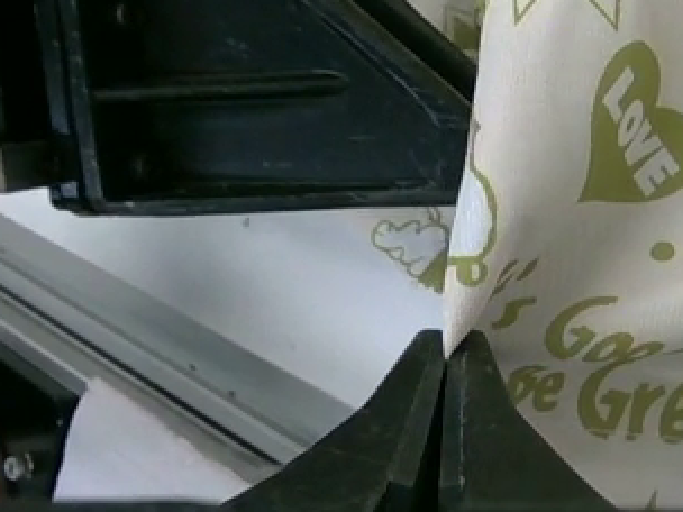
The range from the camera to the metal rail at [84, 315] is 40.6 cm.
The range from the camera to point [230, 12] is 17.5 cm.
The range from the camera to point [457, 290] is 13.4 cm.
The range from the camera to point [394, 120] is 16.6 cm.
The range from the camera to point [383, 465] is 9.0 cm.
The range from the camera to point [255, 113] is 17.9 cm.
